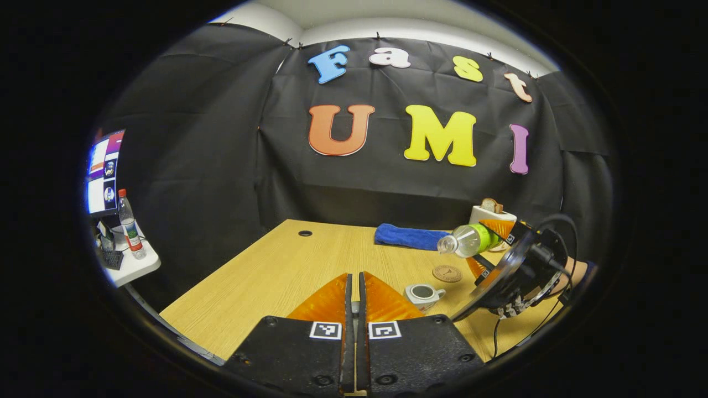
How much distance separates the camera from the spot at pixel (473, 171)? 661 millimetres
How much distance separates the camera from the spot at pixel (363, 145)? 742 millimetres
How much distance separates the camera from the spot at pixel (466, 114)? 622 millimetres
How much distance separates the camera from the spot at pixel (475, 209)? 623 millimetres
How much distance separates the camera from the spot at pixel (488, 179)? 649 millimetres
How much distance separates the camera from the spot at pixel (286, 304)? 268 millimetres
